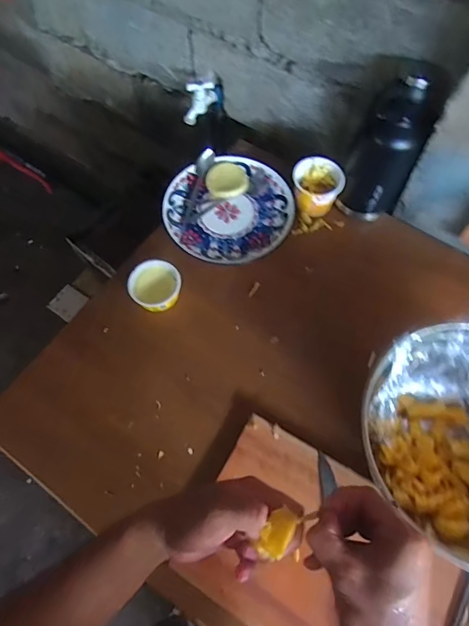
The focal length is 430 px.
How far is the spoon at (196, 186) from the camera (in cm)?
89.6
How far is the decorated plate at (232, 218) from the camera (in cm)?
89.4
